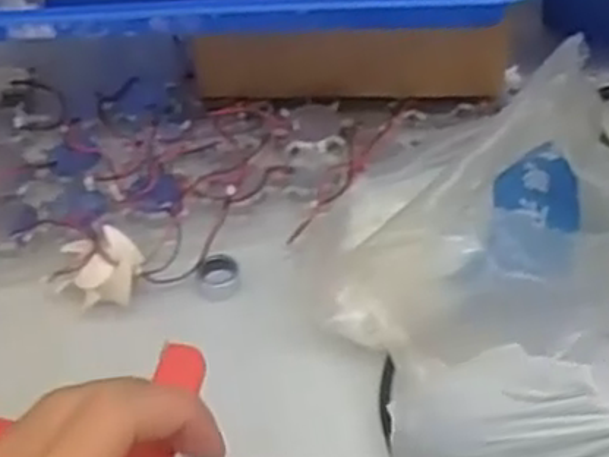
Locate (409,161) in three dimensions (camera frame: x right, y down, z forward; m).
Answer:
(0.056, -0.036, 0.520)

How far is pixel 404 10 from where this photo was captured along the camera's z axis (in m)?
0.512

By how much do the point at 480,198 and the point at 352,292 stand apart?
7.6cm

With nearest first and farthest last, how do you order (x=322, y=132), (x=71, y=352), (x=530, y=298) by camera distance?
(x=530, y=298) → (x=71, y=352) → (x=322, y=132)

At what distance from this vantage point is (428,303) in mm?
436

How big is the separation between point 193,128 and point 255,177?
0.183ft

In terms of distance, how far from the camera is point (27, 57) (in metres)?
0.636

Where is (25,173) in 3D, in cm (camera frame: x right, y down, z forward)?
(-16.5, -3.2, 57.0)

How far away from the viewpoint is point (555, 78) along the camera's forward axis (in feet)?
1.553

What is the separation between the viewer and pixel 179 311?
51.1cm

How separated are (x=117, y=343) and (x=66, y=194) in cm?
9.7

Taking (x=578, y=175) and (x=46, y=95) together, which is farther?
(x=46, y=95)

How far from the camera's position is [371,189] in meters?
0.499

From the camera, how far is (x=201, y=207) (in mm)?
545

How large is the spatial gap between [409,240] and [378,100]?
161 mm

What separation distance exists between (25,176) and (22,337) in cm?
10.8

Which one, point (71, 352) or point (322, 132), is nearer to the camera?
point (71, 352)

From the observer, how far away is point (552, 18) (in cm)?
63.5

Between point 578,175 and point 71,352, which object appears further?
point 71,352

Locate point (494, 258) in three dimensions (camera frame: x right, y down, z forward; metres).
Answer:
(0.083, 0.013, 0.431)

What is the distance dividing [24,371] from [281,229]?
15.4 centimetres

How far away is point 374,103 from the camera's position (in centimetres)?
57.6

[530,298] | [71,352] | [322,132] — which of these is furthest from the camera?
[322,132]
